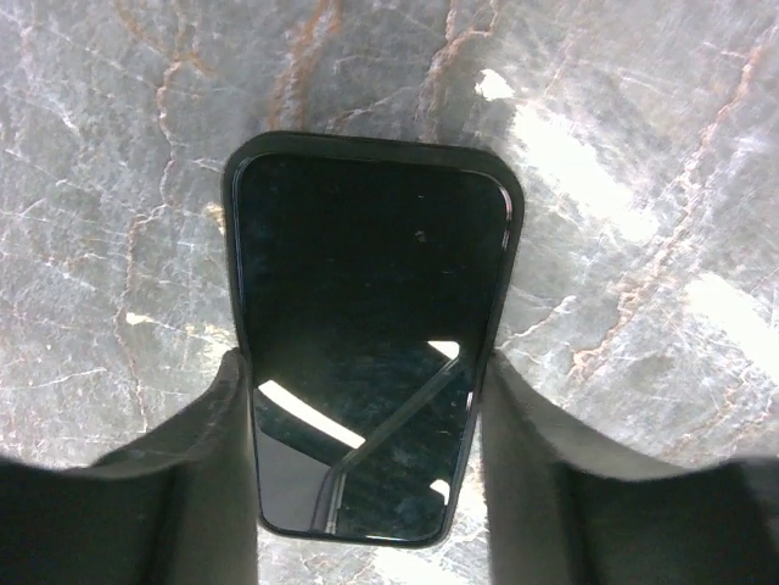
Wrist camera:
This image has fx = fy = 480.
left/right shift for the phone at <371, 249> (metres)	0.002 left
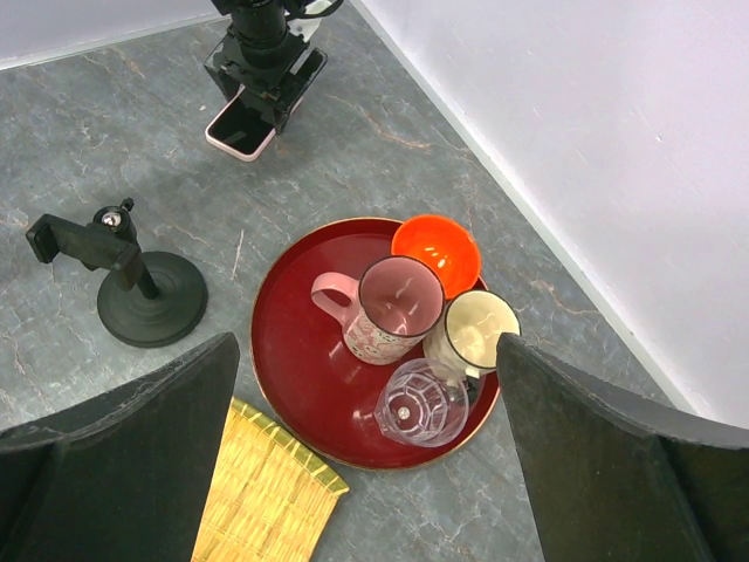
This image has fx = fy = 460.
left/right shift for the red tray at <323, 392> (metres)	0.051 left
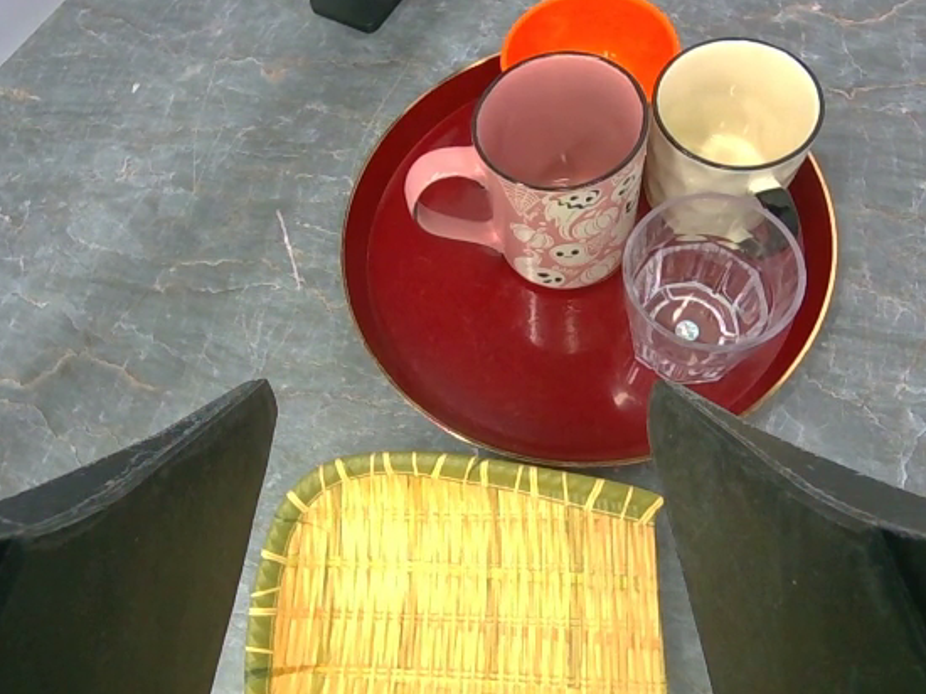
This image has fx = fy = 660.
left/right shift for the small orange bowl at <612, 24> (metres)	0.100 right
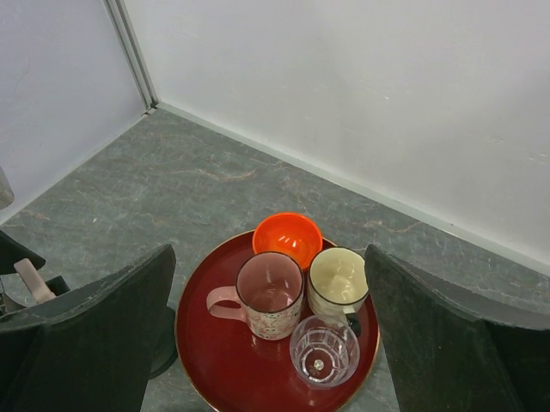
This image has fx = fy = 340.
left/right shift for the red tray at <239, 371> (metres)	0.046 left
